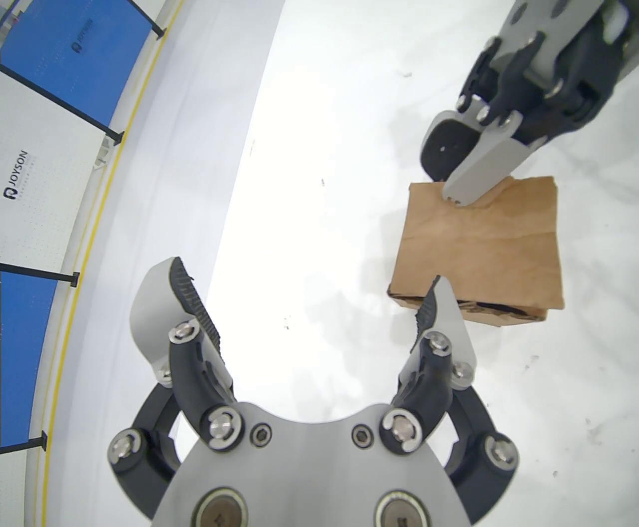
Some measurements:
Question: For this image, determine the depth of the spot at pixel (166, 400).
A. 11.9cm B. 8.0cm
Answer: B

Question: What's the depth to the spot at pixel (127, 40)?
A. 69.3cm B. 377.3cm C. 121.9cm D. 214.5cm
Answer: D

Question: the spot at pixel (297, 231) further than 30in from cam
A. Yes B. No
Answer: B

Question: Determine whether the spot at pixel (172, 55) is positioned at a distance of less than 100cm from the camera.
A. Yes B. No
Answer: B

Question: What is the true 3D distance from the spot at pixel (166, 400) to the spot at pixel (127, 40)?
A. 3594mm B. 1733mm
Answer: A

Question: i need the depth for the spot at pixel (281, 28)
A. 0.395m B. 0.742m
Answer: A

